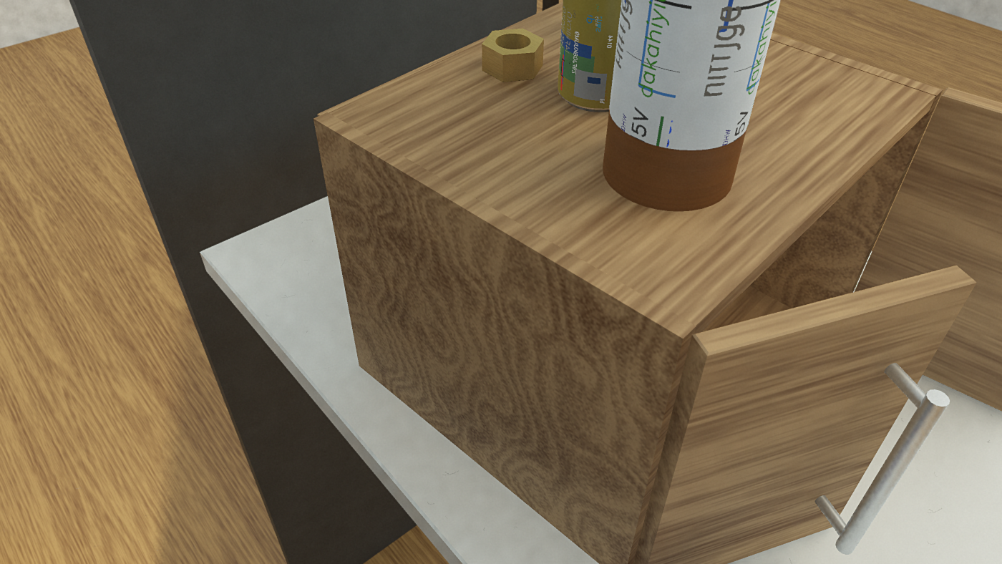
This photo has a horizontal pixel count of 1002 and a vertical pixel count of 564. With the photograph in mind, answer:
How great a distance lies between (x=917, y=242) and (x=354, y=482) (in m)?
1.026

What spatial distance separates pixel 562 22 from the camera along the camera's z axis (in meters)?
0.477

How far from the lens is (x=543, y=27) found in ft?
1.947

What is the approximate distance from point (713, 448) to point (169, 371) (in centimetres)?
175.6

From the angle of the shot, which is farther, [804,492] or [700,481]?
[804,492]

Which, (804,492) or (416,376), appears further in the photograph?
(416,376)

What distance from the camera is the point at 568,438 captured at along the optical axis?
1.535ft

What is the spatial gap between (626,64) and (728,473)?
9.17 inches

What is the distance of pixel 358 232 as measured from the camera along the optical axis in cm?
52.7

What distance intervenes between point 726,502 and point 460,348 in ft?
0.630

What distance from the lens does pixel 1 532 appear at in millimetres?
1563

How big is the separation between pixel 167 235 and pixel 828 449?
0.698 m

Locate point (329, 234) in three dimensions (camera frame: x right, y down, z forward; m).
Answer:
(-0.178, -0.049, 0.787)

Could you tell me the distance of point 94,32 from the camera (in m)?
0.680

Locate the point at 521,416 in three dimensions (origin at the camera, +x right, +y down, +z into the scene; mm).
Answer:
(13, 88, 496)

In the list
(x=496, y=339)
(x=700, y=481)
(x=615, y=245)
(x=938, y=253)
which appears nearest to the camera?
(x=615, y=245)

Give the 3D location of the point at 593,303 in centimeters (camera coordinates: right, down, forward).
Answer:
(4.7, 1.1, 38.3)

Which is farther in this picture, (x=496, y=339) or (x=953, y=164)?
(x=953, y=164)

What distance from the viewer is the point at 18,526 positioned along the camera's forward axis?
1573 mm

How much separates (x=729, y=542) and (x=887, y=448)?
0.612 feet

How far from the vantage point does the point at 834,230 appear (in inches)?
24.53

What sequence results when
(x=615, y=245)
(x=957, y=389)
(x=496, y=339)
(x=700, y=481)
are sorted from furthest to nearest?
1. (x=957, y=389)
2. (x=496, y=339)
3. (x=700, y=481)
4. (x=615, y=245)

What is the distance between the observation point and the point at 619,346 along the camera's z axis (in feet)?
1.265
